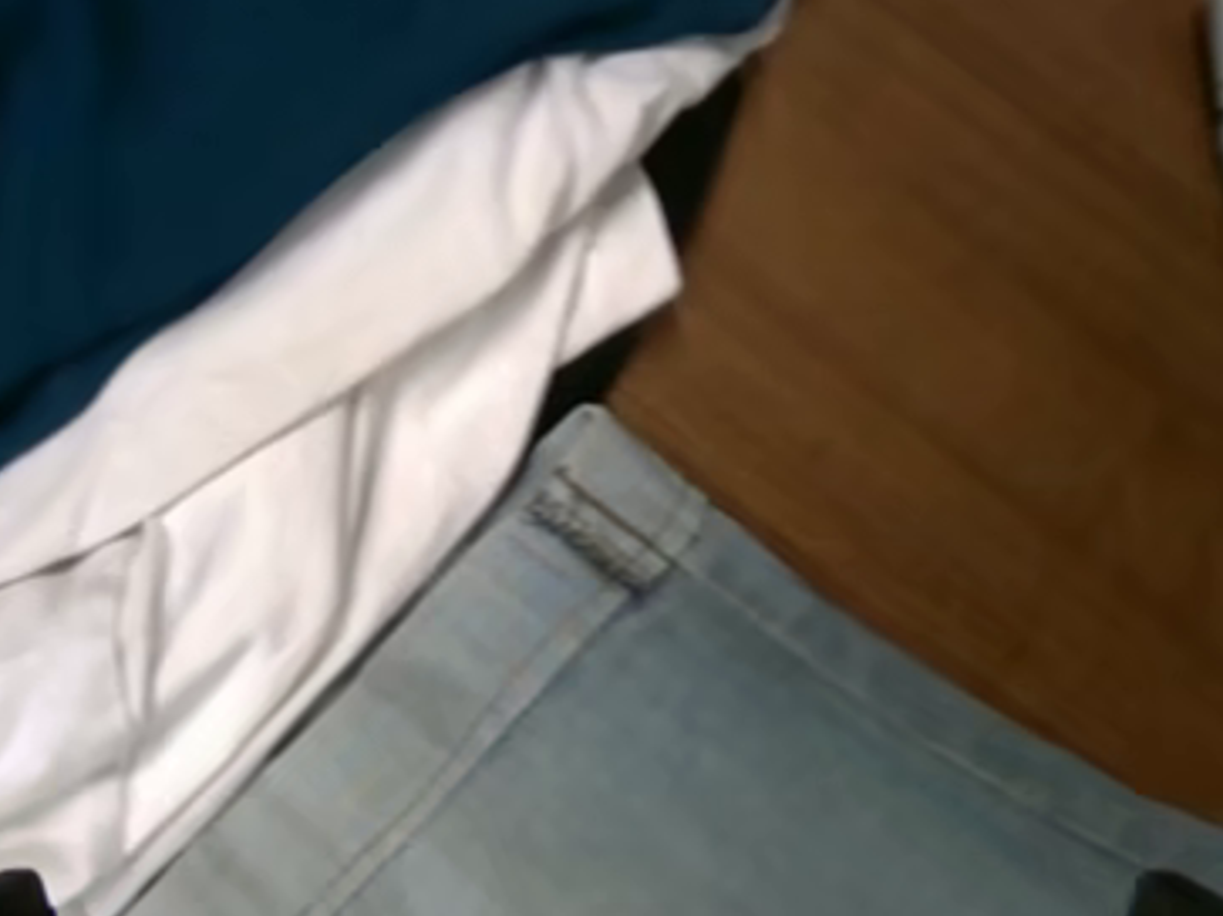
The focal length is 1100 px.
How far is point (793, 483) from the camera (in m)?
0.27
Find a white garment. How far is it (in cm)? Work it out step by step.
Location: (52, 671)
Endpoints: (48, 443), (299, 715)
Size in the image = √((299 - 48)² + (715 - 443)²) = 370 px
Real size ≈ 7.3 cm
Depth = focal length × real size / size in the image = 1100 × 7.3 / 370 = 21.7 cm
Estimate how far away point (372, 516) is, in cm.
23.3
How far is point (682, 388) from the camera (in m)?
0.27
